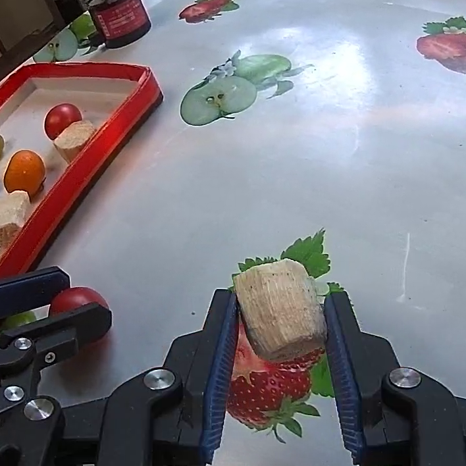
Scanning the image column by column from right to left, which do you reach first, the beige cork-like block near <284, 316> or the red cherry tomato near <78, 295>? Answer in JSON. -> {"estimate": "the beige cork-like block"}
If the beige cork-like block near <284, 316> were spun around to face directly toward the red cherry tomato near <78, 295>, which side of the picture would it be facing, left or right? Answer in JSON. -> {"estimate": "left"}
When adding a border on one side to centre the red-rimmed tray near <115, 84>, which side gets the border, right or left? Answer in JSON. -> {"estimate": "left"}
